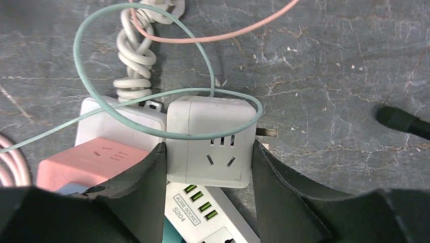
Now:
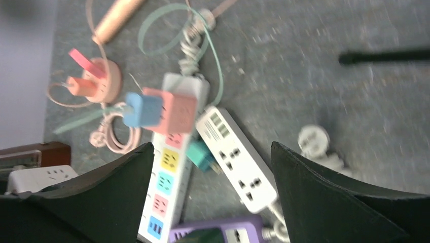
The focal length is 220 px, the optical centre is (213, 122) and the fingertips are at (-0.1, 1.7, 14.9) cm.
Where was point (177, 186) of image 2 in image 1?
out of view
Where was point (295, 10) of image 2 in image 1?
[325, 22]
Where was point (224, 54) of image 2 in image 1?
[199, 72]
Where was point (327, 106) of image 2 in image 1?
[348, 171]
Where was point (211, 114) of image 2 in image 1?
[186, 185]
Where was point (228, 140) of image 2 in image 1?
[216, 226]
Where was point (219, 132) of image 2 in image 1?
[200, 213]
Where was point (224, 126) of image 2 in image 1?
[210, 205]
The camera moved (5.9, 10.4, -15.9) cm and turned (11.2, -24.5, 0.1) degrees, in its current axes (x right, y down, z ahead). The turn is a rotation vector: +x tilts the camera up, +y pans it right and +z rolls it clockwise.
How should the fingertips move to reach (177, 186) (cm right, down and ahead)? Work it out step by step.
Same point in image 1: out of view, so can't triangulate
Estimated depth ≈ 36.5 cm
Right of the camera = (x - centre x) · depth / focal length = (177 - 213) · 36.5 / 220 = -6.0 cm
Down from the camera = (y - centre y) · depth / focal length = (186 - 122) · 36.5 / 220 = 10.6 cm
Offset = (right, down, depth) - fingertips = (-6.0, 10.6, 36.5) - (-0.1, 1.7, 14.9) = (-5.9, 8.9, 21.6) cm
Between the fingers? no
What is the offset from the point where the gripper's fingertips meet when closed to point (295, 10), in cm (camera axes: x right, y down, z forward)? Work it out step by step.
Same point in image 1: (325, 22)
Lens distortion: small
Without the rotation = (325, 22) rotated by (-11.2, 24.5, -0.1) degrees = (469, 42)
Parallax in x = 469 - 295 = 174 px
Pixels from centre = 469 - 213 = 256 px
Depth = (focal length · move right - pixels from centre · move ahead) / parallax = (220 · 5.9 - 256 · (-15.9)) / 174 = (1298 - (-4070.4)) / 174 = 5368.4 / 174 = 30.9 cm
Right of the camera ≈ 11.6 cm
Down from the camera ≈ -15.9 cm
Offset = (right, down, depth) - fingertips = (11.6, -15.9, 30.9) - (-0.1, 1.7, 14.9) = (11.7, -17.6, 16.0) cm
Between the fingers? no
